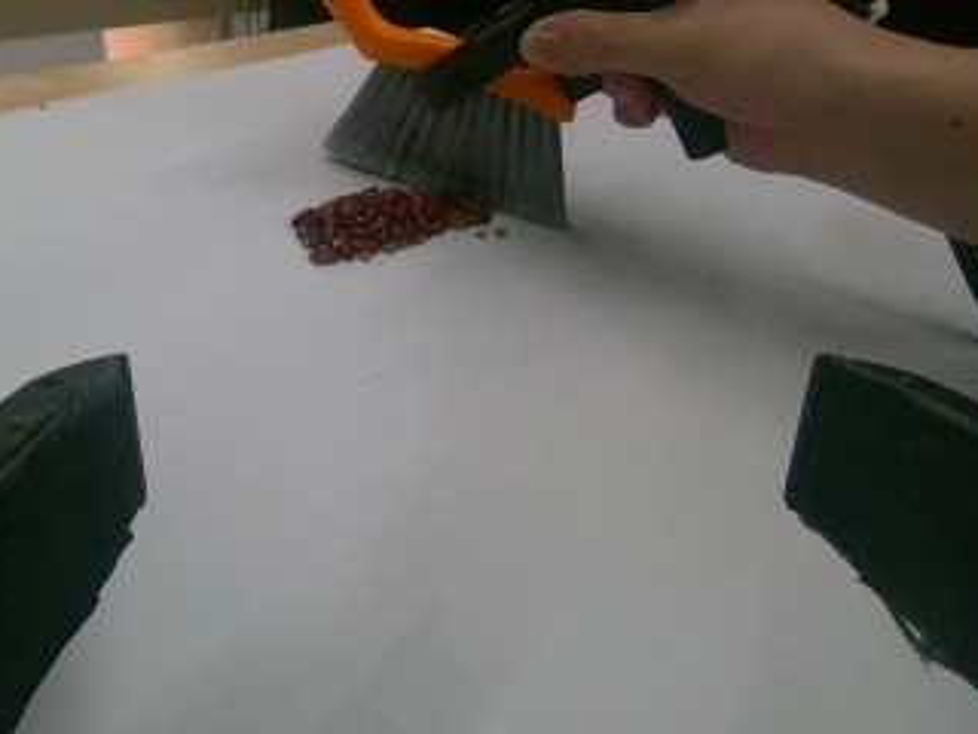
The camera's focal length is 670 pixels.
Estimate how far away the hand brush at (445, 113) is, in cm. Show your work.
Physical span ≈ 13.0 cm
Opposite edges: (346, 113), (573, 113)
Span in pixels = 573 - 346 = 227 px
Distance from the camera = focal length × physical span / span in pixels = 670 × 13.0 / 227 = 38.4 cm
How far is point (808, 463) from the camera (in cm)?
8.7
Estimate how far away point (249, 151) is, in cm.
38.9
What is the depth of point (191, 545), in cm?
18.9
